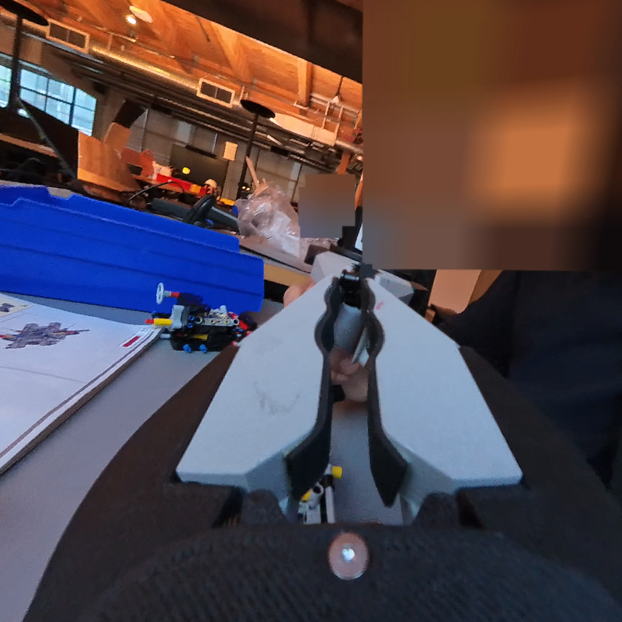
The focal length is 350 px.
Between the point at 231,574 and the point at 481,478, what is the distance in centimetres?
4.4

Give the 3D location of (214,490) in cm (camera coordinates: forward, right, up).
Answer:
(6.4, -1.6, -3.2)

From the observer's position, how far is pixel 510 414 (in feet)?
0.232

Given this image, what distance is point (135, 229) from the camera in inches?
16.46

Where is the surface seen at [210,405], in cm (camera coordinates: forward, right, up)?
(8.1, -2.2, -2.1)

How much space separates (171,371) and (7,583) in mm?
193

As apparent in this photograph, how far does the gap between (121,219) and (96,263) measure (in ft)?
0.664

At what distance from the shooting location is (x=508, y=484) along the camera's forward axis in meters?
0.059

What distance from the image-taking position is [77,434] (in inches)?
9.07

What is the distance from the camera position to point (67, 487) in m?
0.192

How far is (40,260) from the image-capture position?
407 mm

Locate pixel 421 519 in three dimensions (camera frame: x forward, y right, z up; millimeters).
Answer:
(55, 19, -34)

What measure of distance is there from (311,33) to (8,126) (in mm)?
2897

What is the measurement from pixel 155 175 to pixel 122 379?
211.49 inches

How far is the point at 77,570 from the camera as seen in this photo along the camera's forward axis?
0.056 m

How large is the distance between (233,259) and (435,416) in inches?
16.40

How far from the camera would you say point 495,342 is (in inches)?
14.82

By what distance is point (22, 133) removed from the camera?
3.190 m
